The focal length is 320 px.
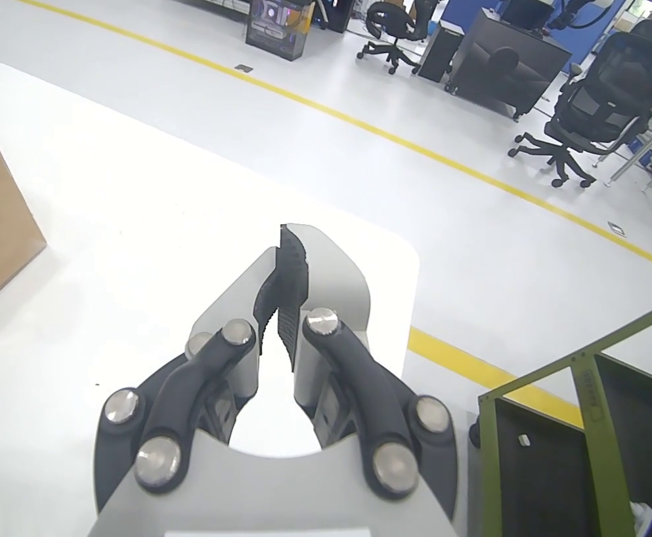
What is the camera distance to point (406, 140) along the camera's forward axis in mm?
2223

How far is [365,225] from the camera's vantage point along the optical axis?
0.538 metres

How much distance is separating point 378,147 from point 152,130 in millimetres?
1735

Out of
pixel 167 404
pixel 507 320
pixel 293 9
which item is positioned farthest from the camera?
pixel 293 9

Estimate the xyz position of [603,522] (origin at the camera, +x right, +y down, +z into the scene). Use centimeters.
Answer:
(48.1, 43.9, 55.5)

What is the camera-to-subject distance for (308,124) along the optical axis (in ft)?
6.409

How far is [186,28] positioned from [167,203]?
290.1 cm

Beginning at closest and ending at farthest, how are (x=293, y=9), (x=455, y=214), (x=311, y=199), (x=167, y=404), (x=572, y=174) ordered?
(x=167, y=404), (x=311, y=199), (x=455, y=214), (x=293, y=9), (x=572, y=174)

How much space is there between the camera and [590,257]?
6.609 feet

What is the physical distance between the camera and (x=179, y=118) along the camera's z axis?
159.4 centimetres

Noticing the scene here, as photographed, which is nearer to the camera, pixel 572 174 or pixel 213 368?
pixel 213 368

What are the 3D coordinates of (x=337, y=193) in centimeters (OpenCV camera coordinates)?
(4.9, -38.5, 162.1)

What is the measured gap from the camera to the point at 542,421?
39.61 inches

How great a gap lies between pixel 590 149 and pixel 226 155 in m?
2.574

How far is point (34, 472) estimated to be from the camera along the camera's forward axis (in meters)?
0.232

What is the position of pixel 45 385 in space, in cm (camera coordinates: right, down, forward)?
(-27.0, 11.6, 27.0)

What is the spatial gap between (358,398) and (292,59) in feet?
10.020

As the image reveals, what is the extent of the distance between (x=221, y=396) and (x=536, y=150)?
125.42 inches

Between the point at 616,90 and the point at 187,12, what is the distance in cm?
348.4

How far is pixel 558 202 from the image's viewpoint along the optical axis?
7.708ft

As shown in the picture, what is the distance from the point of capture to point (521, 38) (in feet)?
8.849

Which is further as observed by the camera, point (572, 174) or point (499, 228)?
point (572, 174)

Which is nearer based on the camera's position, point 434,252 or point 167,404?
point 167,404
